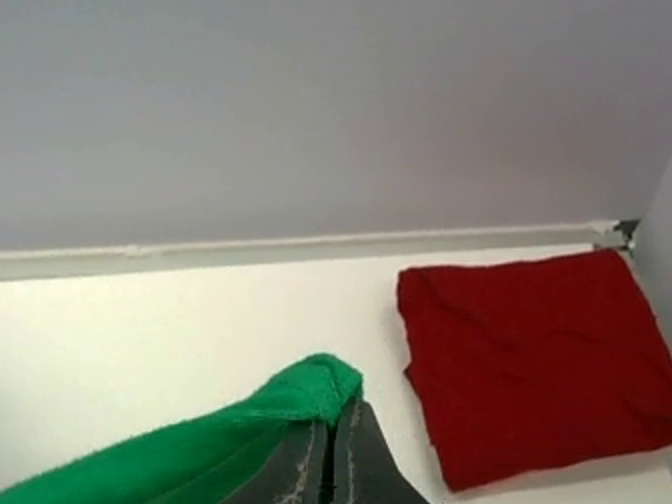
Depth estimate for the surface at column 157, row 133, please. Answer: ~73.2 centimeters
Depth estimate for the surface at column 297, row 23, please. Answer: ~65.2 centimeters
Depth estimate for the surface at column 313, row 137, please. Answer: ~75.1 centimeters
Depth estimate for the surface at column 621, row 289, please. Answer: ~73.1 centimeters
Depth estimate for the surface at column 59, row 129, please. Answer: ~71.9 centimeters
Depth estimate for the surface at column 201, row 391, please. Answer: ~74.0 centimeters
